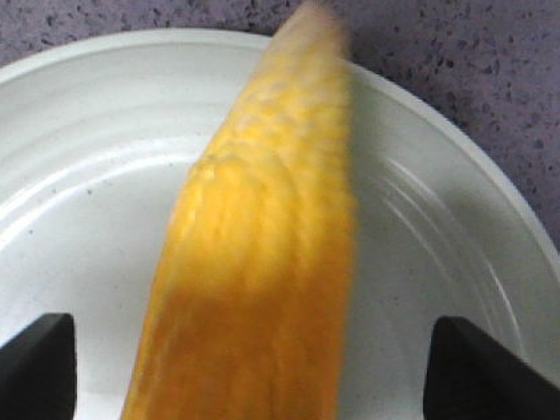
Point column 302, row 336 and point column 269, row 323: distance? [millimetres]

Looks like 8 mm.

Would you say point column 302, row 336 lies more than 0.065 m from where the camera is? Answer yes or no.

yes

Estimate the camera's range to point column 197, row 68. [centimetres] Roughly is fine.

Its depth is about 16 cm.

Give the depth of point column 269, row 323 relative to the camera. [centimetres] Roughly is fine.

13 cm from the camera.

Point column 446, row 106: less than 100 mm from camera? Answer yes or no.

no

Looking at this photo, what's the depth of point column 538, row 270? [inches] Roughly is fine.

Estimated at 7 in.

